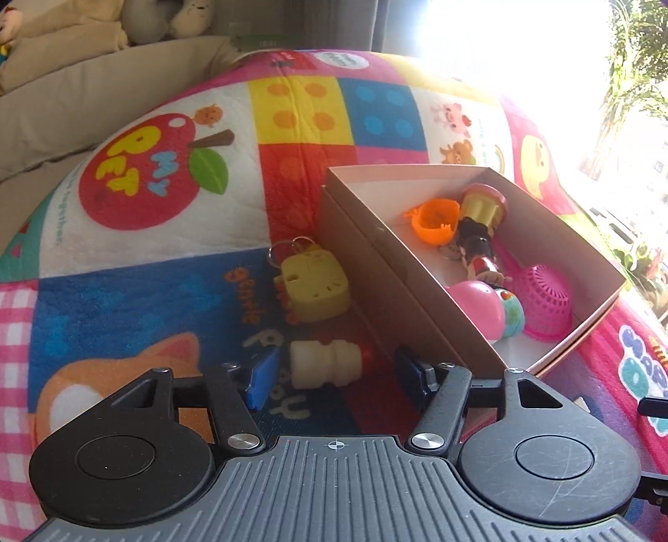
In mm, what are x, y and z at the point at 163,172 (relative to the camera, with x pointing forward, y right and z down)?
(216, -138, -84)

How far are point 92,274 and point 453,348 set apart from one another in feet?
0.79

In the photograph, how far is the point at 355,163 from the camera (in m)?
0.29

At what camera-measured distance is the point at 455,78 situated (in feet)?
1.27

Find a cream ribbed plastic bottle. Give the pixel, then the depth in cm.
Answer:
[327, 364], 16.2 cm

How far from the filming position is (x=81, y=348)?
0.15 metres

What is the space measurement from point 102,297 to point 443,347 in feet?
0.72

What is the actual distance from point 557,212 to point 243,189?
52.3 centimetres

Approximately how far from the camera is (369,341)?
0.20 m

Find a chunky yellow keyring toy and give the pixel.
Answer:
[314, 288]

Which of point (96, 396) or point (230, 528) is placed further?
point (96, 396)

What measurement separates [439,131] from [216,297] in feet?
1.05

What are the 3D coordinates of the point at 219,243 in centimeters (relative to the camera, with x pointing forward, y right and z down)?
(23.0, -8.9, -2.5)

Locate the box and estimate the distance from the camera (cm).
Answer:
(401,275), 16.6 cm

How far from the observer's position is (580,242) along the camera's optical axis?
0.21 m

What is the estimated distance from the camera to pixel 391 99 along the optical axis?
0.32 meters

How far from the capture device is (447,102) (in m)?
0.36

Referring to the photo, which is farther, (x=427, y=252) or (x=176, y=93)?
(x=176, y=93)

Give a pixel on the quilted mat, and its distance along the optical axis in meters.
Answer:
[146, 292], 0.190 meters

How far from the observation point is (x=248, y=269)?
228mm

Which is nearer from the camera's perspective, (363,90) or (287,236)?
(287,236)
